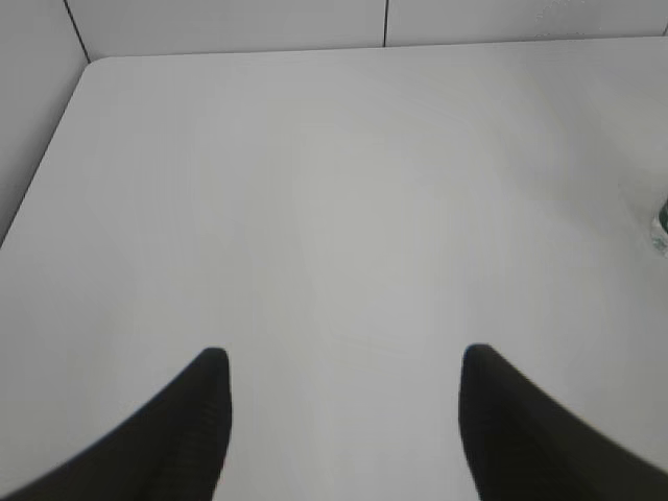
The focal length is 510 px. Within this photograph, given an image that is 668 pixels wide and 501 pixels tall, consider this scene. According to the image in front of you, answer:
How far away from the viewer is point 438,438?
0.364m

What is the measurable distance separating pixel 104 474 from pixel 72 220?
491 millimetres

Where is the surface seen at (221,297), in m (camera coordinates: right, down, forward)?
(-0.097, 0.056, 0.444)

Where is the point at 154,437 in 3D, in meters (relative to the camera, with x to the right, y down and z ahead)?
(-0.028, 0.032, 0.081)

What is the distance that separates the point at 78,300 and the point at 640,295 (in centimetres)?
47.7

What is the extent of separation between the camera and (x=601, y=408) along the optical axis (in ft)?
1.230

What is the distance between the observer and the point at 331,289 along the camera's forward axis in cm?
44.6

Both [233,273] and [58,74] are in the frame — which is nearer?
[233,273]

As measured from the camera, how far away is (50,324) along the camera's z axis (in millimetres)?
433

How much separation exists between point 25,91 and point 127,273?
0.833ft

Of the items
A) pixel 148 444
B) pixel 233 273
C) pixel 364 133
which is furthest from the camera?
pixel 364 133

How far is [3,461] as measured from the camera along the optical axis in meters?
0.365

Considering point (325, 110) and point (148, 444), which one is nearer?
point (148, 444)

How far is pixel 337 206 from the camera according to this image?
50.8 centimetres

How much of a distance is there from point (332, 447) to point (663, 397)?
0.245 metres

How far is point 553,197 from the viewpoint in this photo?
505mm

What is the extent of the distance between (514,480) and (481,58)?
648mm

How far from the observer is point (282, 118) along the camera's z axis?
1.953ft

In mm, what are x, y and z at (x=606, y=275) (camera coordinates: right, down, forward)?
(235, 36, 447)

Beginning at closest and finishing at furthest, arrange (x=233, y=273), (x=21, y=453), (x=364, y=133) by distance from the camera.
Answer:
(x=21, y=453) < (x=233, y=273) < (x=364, y=133)

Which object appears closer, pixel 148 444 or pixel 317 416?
pixel 148 444

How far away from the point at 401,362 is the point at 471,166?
236mm

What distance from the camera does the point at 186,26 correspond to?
0.661 m
